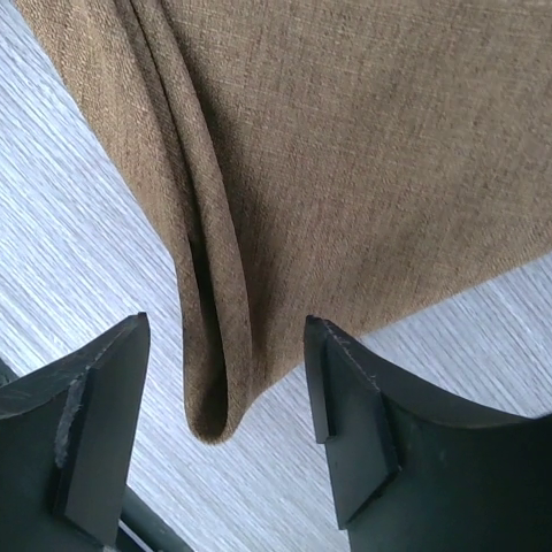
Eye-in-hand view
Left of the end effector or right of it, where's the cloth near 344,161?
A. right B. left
A
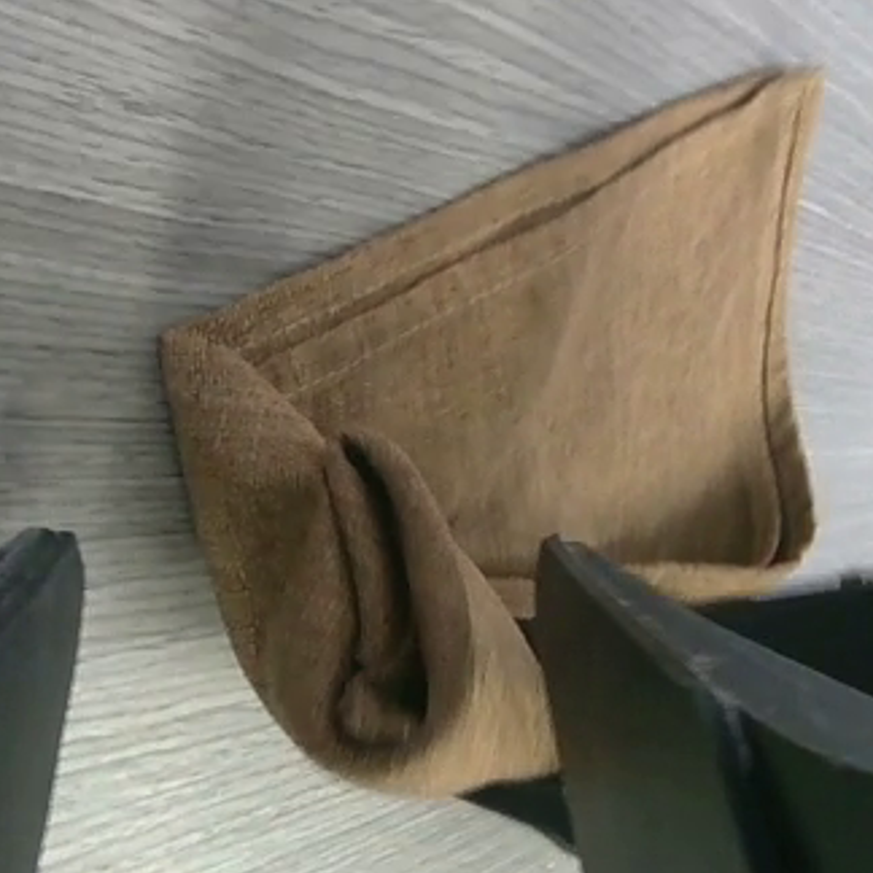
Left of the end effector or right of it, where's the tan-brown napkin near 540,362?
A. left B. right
B
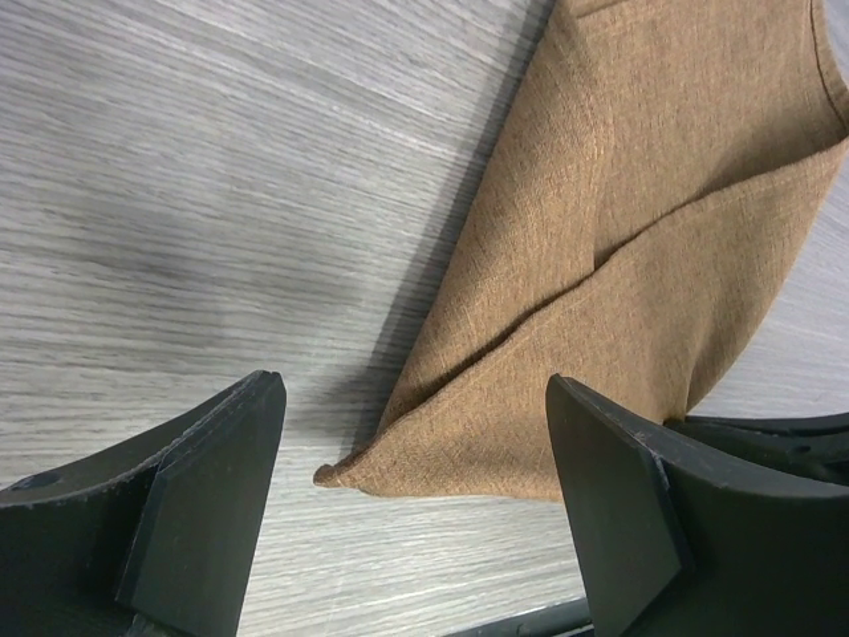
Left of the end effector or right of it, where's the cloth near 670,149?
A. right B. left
A
